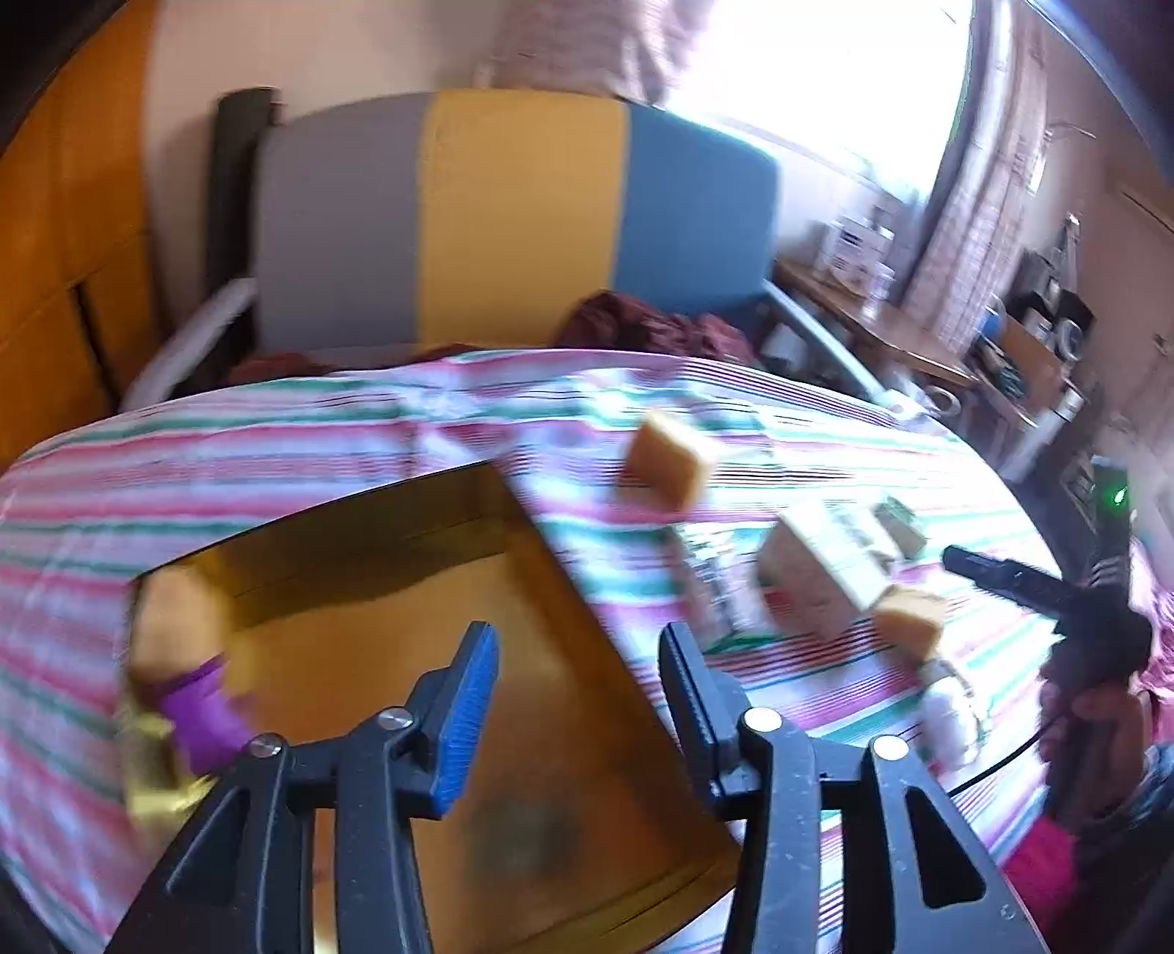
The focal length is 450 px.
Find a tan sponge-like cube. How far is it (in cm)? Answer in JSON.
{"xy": [664, 459], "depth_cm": 34.8}
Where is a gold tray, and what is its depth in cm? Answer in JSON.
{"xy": [469, 587], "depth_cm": 28.0}
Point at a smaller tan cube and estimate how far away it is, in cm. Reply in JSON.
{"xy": [910, 624], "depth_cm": 27.5}
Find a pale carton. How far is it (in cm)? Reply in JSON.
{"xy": [825, 580], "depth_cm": 28.0}
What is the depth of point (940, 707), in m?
0.230
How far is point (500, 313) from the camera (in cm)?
83.0
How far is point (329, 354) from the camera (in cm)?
78.8
